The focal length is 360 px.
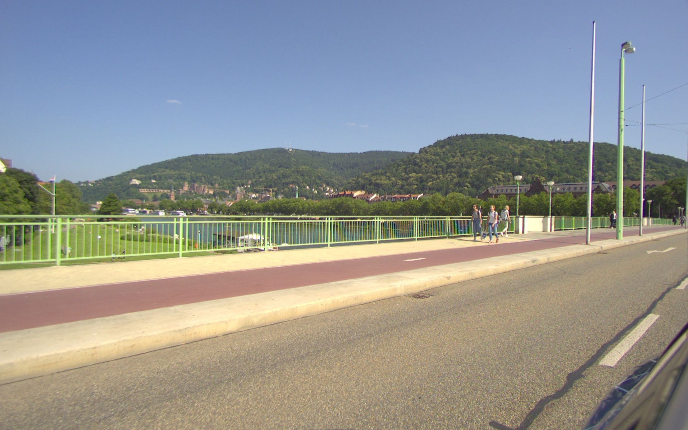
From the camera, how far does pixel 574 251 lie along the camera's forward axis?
42.7ft

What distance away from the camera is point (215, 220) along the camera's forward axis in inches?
381

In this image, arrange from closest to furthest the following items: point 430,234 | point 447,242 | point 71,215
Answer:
point 71,215
point 447,242
point 430,234

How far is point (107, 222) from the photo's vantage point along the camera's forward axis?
8084 mm

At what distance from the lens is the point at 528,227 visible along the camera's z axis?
22.3 m

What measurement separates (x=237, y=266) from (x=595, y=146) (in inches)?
660

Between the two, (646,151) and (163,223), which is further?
(646,151)

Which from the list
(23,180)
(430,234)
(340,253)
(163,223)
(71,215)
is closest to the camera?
(71,215)

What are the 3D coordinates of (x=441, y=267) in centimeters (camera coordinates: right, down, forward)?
(241, 130, 844)

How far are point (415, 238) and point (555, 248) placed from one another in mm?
5316

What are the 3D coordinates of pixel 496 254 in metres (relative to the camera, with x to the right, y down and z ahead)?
(4.99, 1.32, 11.33)

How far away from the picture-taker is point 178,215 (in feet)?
29.7

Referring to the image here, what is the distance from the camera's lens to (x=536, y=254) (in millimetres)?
11517

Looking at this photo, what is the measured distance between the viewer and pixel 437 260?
9733 millimetres

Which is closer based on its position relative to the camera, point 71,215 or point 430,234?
point 71,215

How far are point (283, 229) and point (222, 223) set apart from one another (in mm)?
1989

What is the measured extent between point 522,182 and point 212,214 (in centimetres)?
1937

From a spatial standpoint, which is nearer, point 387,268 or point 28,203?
point 387,268

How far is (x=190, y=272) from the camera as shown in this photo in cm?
718

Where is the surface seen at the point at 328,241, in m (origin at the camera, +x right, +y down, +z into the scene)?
(-0.39, 1.03, 12.27)

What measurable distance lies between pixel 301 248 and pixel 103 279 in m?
5.90

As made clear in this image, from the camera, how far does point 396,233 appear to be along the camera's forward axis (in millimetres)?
14594

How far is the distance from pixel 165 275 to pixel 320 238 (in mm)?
5827
